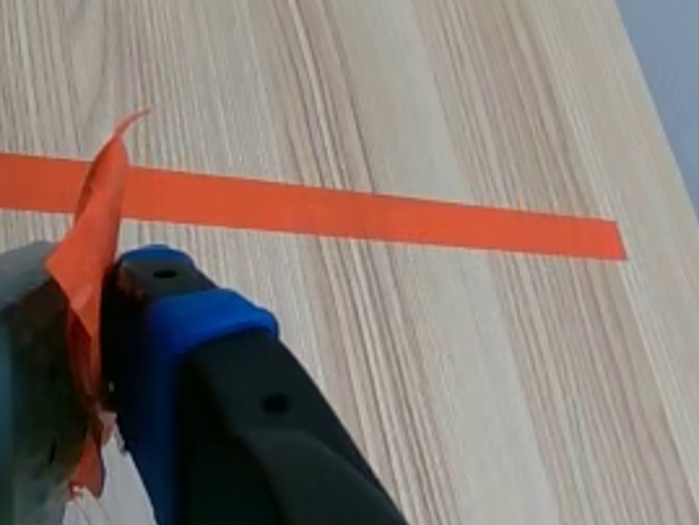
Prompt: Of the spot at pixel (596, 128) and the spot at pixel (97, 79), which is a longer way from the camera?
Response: the spot at pixel (596, 128)

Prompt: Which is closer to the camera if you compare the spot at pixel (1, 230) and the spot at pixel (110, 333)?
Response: the spot at pixel (110, 333)

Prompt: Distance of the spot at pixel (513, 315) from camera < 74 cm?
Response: yes

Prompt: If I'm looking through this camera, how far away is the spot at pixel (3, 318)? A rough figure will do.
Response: 10 cm

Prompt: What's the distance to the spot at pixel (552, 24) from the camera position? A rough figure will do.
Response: 53 cm

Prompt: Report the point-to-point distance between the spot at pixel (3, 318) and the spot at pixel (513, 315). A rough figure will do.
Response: 33 cm

